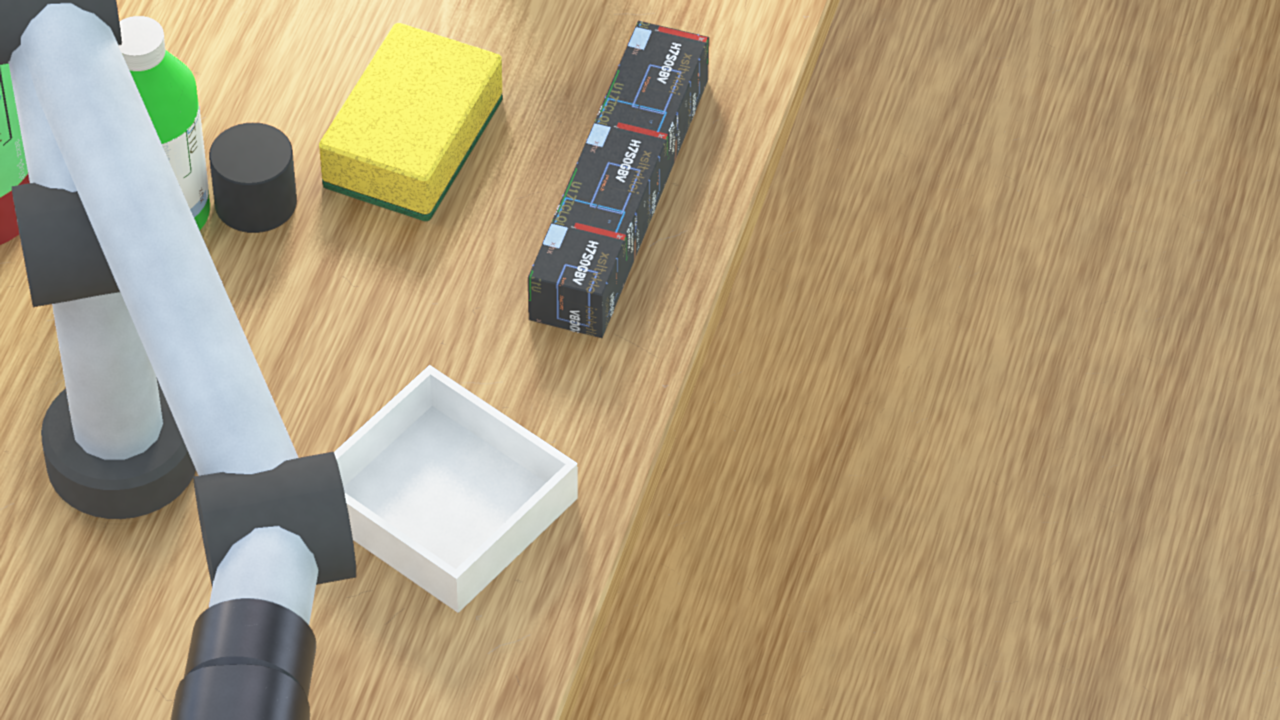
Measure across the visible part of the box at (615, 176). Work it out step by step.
Real size ≈ 5.3 cm
Endpoints: (577, 161), (660, 195)
Size in pixels = sqrt((660 - 577)^2 + (195 - 161)^2) = 90 px
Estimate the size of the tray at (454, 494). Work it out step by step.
Real size ≈ 11.5 cm
Endpoints: (360, 429), (527, 544)
Size in pixels = sqrt((527 - 360)^2 + (544 - 429)^2) = 203 px
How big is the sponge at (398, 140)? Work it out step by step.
Real size ≈ 11.5 cm
Endpoints: (363, 200), (458, 42)
Size in pixels = sqrt((458 - 363)^2 + (200 - 42)^2) = 184 px
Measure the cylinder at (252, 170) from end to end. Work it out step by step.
Real size ≈ 6.4 cm
Endpoints: (248, 123), (258, 232)
Size in pixels = sqrt((258 - 248)^2 + (232 - 123)^2) = 109 px
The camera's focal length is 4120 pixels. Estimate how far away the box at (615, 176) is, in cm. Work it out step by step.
Distance from the camera = focal length * real size / size in pixels = 4120 * 5.3 / 90 = 242.6 cm
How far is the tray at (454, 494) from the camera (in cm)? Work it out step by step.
Distance from the camera = focal length * real size / size in pixels = 4120 * 11.5 / 203 = 233.4 cm
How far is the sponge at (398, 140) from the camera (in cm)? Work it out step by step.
Distance from the camera = focal length * real size / size in pixels = 4120 * 11.5 / 184 = 257.5 cm
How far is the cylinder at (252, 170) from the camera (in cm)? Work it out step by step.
Distance from the camera = focal length * real size / size in pixels = 4120 * 6.4 / 109 = 241.9 cm
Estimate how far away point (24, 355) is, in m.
2.362
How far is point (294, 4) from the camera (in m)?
2.536
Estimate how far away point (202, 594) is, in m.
2.258
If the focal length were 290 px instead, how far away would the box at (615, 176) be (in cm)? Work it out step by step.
Distance from the camera = focal length * real size / size in pixels = 290 * 5.3 / 90 = 17.1 cm
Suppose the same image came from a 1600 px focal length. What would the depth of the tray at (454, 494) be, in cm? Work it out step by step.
Distance from the camera = focal length * real size / size in pixels = 1600 * 11.5 / 203 = 90.6 cm
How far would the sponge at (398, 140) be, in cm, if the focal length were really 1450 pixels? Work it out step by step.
Distance from the camera = focal length * real size / size in pixels = 1450 * 11.5 / 184 = 90.6 cm
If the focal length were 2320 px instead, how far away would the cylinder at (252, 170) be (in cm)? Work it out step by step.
Distance from the camera = focal length * real size / size in pixels = 2320 * 6.4 / 109 = 136.2 cm
